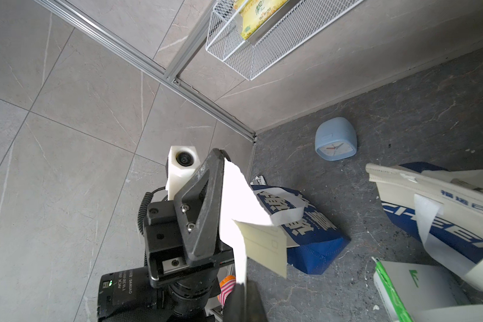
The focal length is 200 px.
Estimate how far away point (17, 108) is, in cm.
49.5
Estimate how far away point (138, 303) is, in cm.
19.5
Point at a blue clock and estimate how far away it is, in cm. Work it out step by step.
Pixel: (335, 139)
Edges: (330, 119), (340, 159)
Span in the image = √((340 − 330)² + (159 − 119)²) = 41 px
Real span ≈ 10.4 cm
Depth = focal length × real span / span in the image = 200 × 10.4 / 41 = 50.7 cm
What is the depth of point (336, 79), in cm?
59.1
